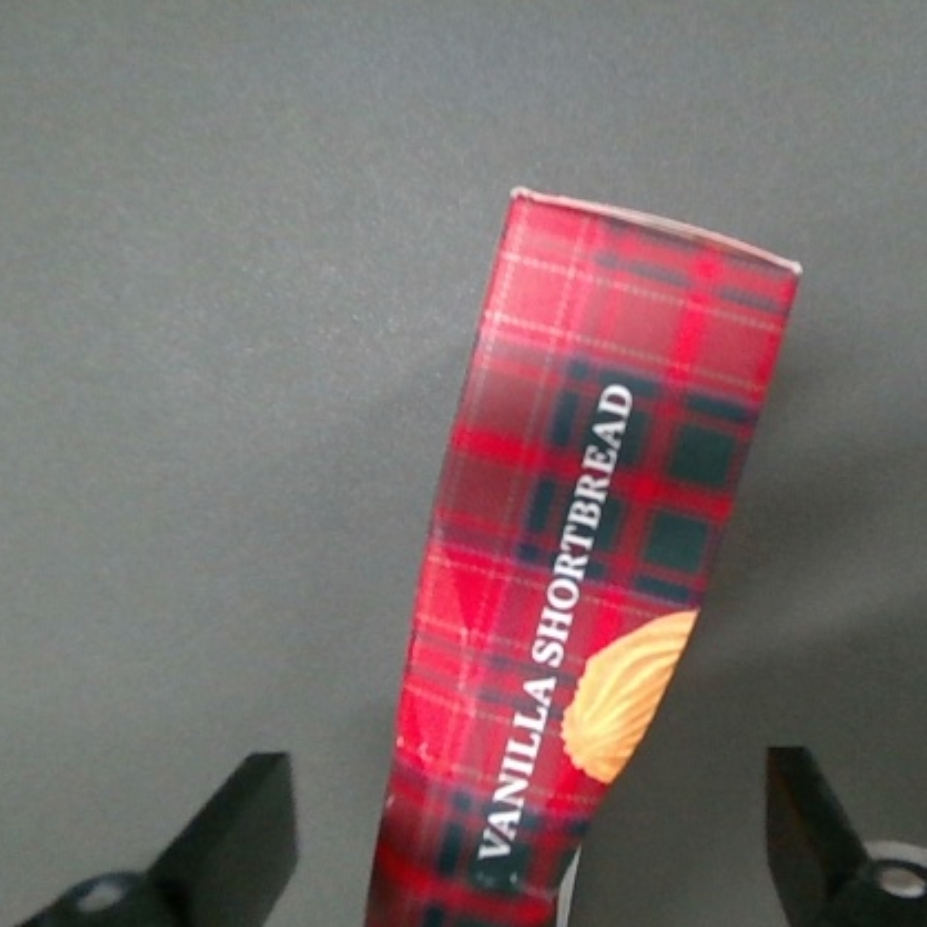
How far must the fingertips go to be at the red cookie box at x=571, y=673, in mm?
49 mm
